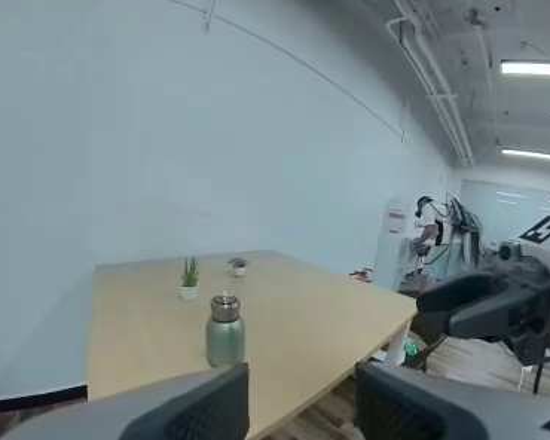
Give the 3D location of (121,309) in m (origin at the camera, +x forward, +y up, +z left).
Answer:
(0.551, -0.239, 0.444)

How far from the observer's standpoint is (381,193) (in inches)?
98.19

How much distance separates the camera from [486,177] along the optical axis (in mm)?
4085

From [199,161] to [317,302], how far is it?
0.956 meters

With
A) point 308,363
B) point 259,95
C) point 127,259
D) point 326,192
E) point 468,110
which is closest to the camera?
point 308,363

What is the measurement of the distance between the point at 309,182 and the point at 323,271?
2.832ft

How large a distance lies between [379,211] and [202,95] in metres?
2.218

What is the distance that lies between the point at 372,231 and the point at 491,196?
14.277 feet

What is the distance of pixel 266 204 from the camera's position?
151.5 centimetres

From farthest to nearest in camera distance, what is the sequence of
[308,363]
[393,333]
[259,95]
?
1. [259,95]
2. [393,333]
3. [308,363]

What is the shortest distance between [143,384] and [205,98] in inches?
51.10

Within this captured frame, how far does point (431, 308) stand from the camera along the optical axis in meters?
0.225

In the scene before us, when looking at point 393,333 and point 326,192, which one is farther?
point 326,192

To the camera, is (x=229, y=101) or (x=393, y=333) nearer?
(x=393, y=333)

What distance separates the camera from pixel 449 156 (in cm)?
454.6

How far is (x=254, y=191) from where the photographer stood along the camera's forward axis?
1445mm

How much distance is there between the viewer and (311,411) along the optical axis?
0.941m

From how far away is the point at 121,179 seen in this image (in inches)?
38.62

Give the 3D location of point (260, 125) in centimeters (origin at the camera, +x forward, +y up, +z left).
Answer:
(141.7, 60.6, 9.7)

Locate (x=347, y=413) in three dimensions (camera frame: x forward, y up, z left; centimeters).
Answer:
(90.8, -105.3, -36.9)

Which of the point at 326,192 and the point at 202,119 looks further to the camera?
the point at 326,192

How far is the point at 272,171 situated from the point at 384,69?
83.06 inches

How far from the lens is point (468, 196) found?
4.397m
